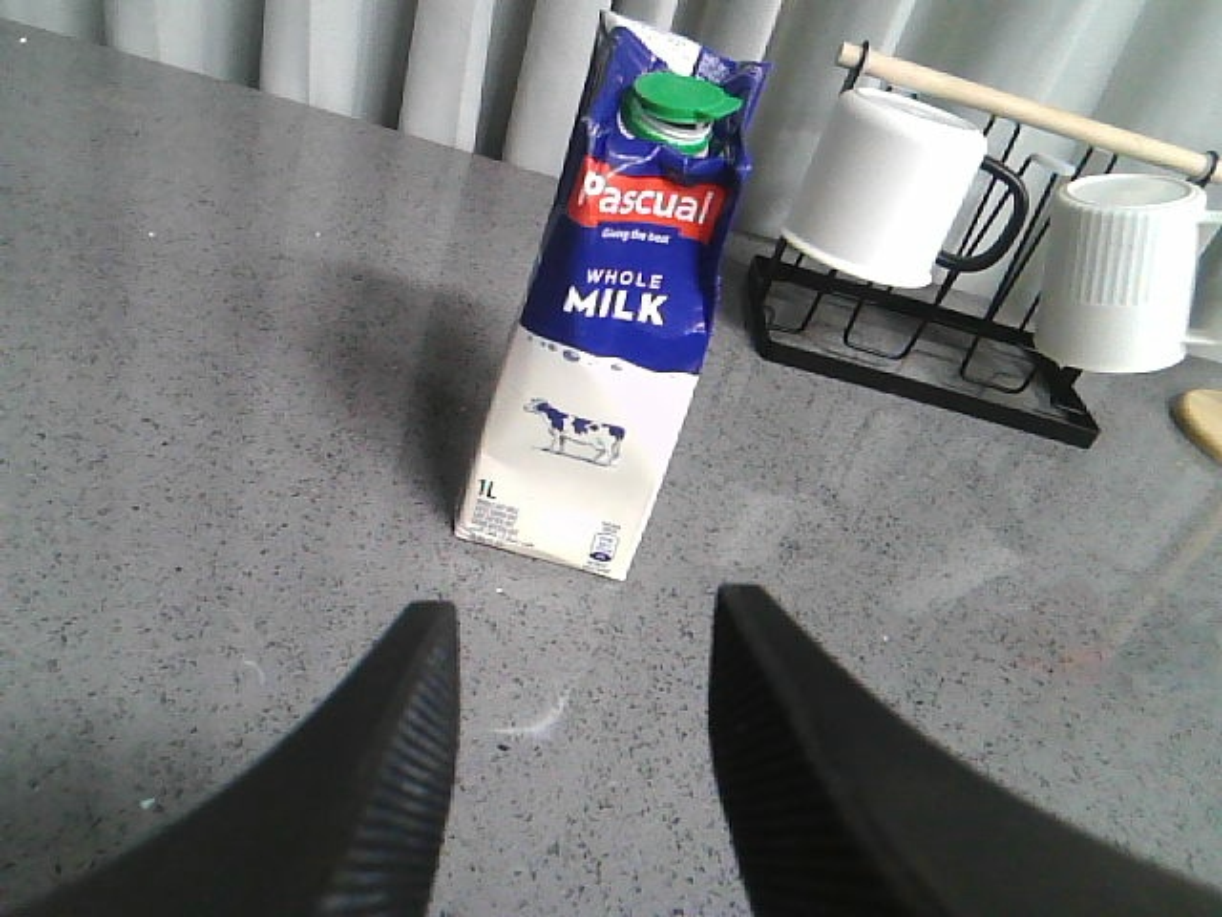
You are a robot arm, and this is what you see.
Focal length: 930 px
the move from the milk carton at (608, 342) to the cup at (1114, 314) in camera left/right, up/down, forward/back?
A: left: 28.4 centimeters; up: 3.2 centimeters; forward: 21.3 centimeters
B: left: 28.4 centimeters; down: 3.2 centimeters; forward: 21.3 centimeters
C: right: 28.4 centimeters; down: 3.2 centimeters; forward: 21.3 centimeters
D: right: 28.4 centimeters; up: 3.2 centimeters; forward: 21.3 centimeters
D: right: 28.4 centimeters; up: 3.2 centimeters; forward: 21.3 centimeters
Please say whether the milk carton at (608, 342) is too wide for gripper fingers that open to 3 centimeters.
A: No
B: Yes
B: Yes
